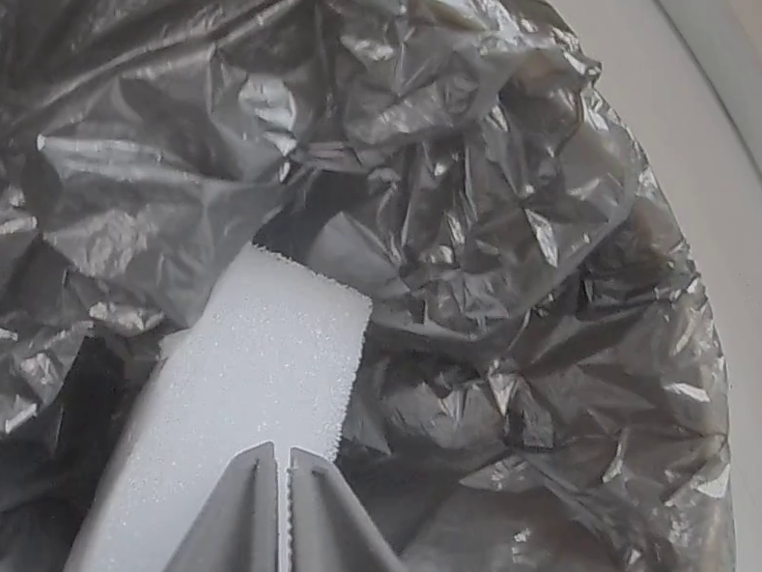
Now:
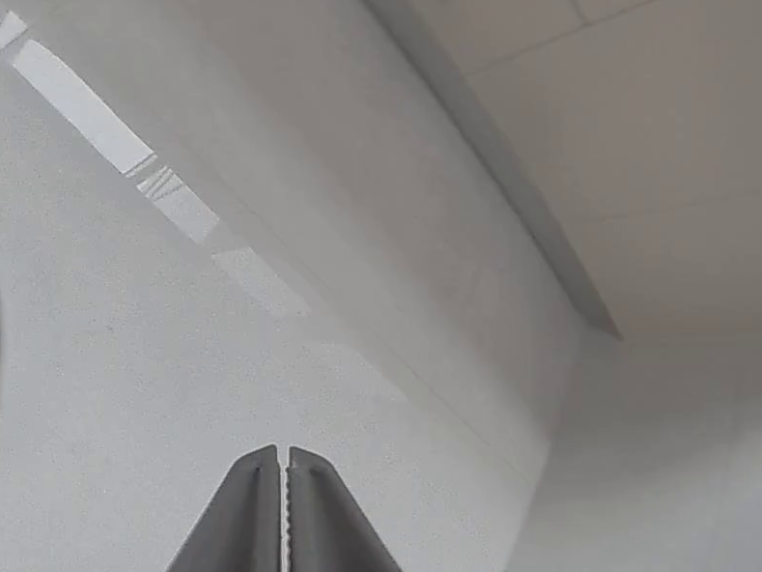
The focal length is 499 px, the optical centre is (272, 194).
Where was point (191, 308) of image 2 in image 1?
hidden
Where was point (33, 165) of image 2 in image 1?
hidden
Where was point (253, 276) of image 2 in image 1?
hidden
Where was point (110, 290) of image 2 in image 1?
hidden
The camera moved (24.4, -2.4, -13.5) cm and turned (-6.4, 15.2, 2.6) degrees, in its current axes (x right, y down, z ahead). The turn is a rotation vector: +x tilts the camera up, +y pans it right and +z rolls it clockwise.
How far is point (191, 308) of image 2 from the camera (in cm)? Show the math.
Same point in image 1: hidden, so can't triangulate
Estimated depth ≈ 58.6 cm
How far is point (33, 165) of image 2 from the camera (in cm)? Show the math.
Same point in image 1: hidden, so can't triangulate
Estimated depth ≈ 51.0 cm
